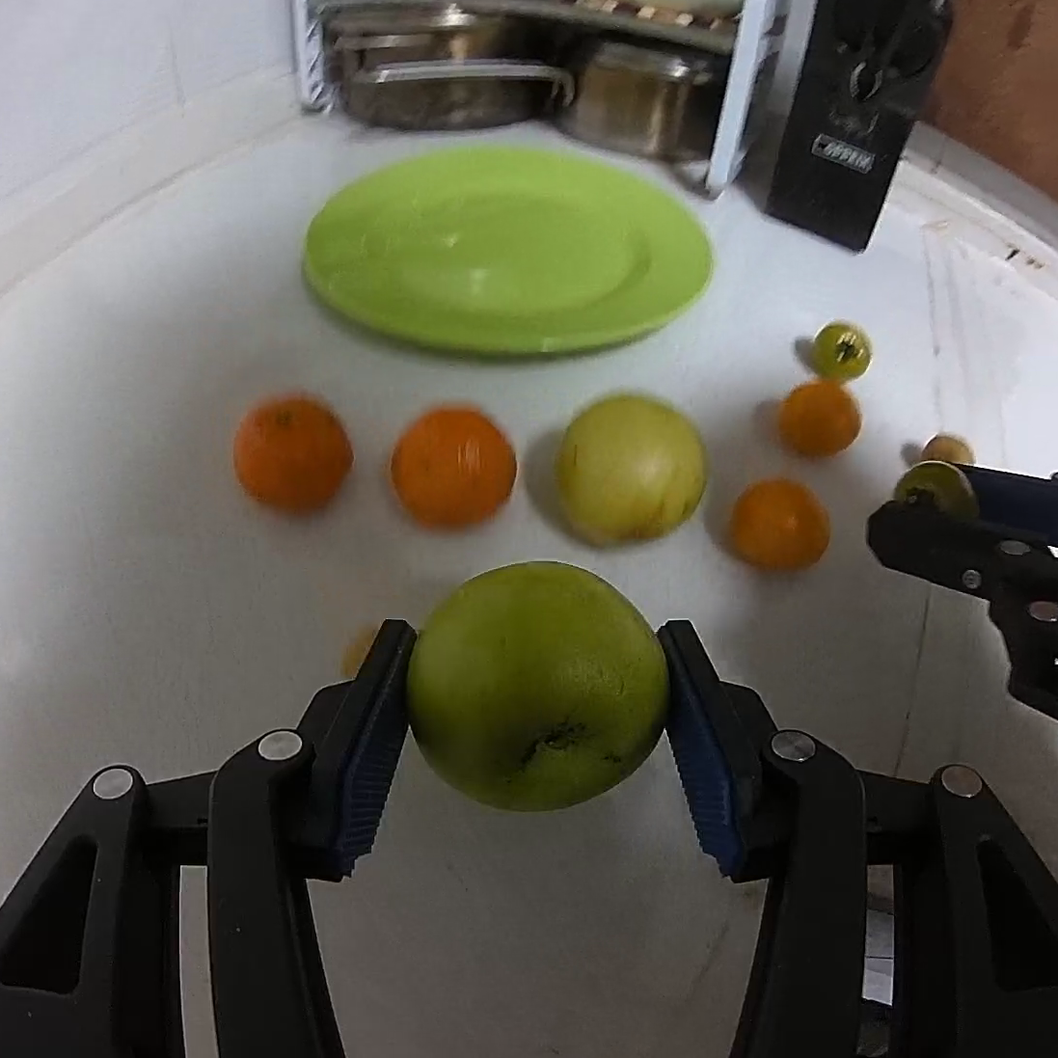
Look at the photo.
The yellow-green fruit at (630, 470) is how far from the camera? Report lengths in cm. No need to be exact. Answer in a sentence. In this image, the depth of the yellow-green fruit at (630, 470) is roughly 17 centimetres.
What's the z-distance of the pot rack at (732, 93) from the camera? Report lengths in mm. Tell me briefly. The depth of the pot rack at (732, 93) is 307 millimetres.
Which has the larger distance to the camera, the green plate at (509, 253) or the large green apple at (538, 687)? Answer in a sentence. In terms of distance to the camera, between the green plate at (509, 253) and the large green apple at (538, 687) the larger belongs to the green plate.
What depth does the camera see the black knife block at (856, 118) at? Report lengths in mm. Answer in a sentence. The estimated depth of the black knife block at (856, 118) from the camera is 303 millimetres.
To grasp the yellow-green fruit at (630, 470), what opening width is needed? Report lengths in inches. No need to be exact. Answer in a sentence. From the image, the width of the yellow-green fruit at (630, 470) is estimated at 2 inches.
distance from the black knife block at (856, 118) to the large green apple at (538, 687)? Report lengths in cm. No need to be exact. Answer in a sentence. Measured point to point, the black knife block at (856, 118) and the large green apple at (538, 687) are 41 centimetres apart.
